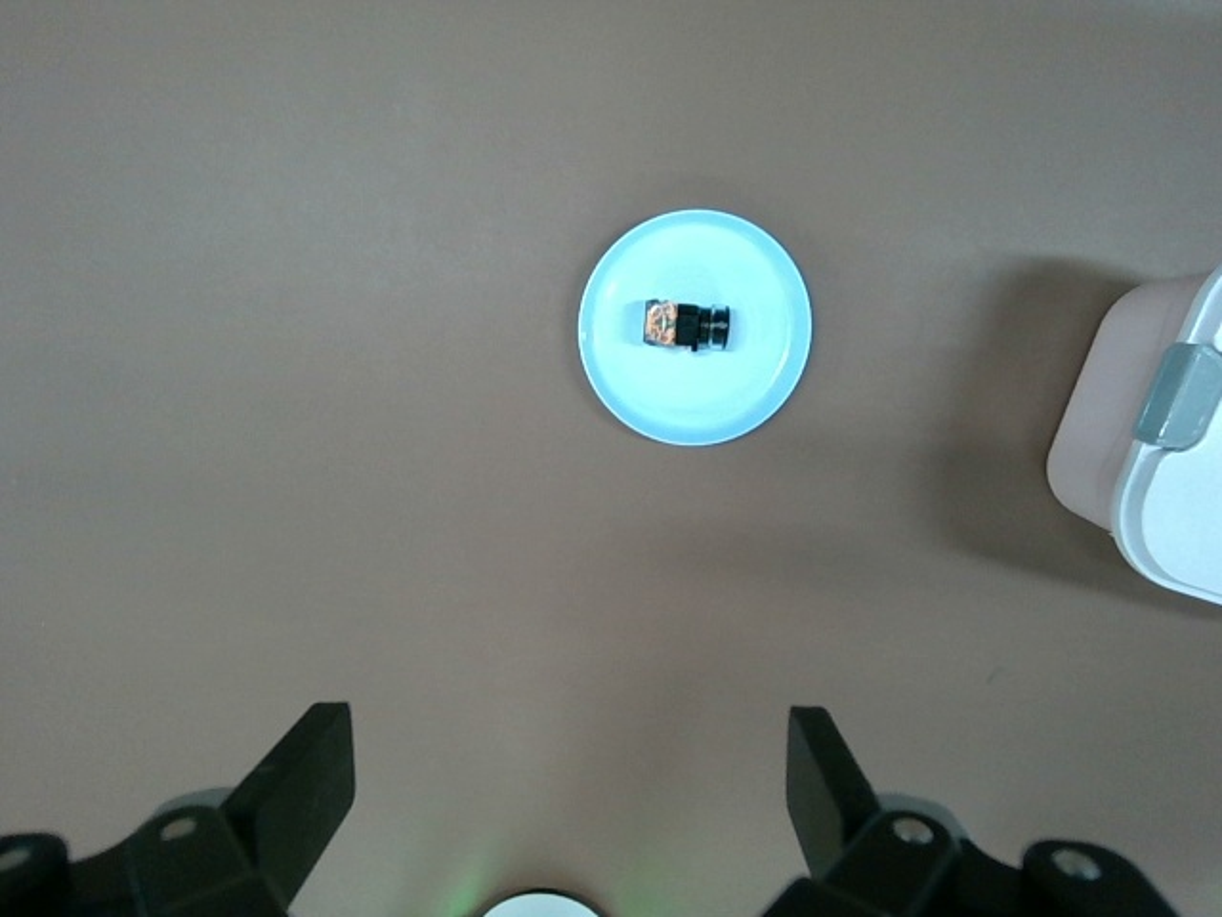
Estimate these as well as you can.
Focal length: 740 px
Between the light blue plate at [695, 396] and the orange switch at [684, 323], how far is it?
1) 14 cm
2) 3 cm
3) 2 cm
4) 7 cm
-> 4
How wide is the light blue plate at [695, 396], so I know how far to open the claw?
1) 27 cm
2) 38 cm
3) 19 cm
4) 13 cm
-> 3
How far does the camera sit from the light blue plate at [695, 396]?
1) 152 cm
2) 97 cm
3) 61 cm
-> 3
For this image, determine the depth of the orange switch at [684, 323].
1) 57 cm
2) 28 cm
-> 1
